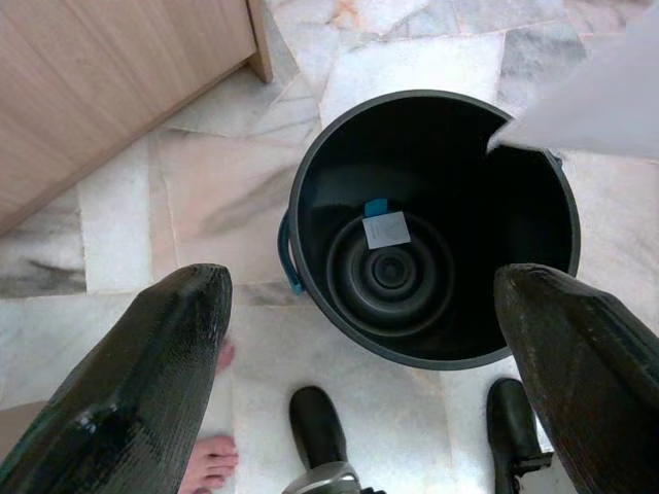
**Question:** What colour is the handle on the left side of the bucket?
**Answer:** Blue

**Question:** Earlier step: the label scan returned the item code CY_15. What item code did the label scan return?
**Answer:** CY_15

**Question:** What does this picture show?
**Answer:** A view down past two dark gripper fingers at a round black bucket on a marble-like floor, with a small pale square item inside it and a bare foot nearby.

**Question:** Which is the closer of the two, point (18, 277) or point (589, 322)?
**Answer:** Checking point (18, 277) against point (589, 322), the one with less depth is point (589, 322).

